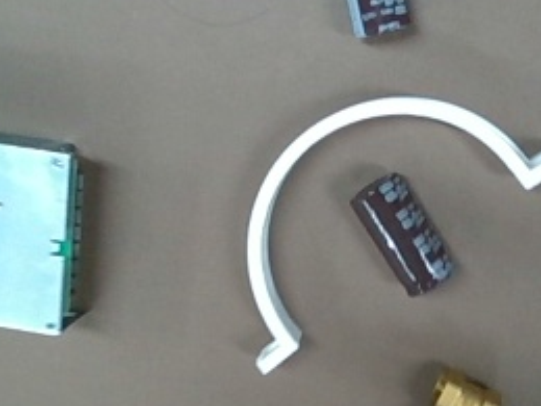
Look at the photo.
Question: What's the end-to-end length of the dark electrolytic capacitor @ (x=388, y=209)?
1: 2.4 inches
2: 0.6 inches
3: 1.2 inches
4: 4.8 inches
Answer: 1

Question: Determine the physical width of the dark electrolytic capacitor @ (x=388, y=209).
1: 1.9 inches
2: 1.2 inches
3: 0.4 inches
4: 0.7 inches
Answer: 2

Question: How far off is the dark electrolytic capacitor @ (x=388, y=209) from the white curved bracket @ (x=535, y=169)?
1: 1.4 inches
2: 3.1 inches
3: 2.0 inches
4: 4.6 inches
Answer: 2

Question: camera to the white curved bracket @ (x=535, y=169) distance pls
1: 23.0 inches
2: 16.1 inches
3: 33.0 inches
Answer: 2

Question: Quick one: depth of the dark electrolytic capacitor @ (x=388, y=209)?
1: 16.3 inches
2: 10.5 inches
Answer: 1

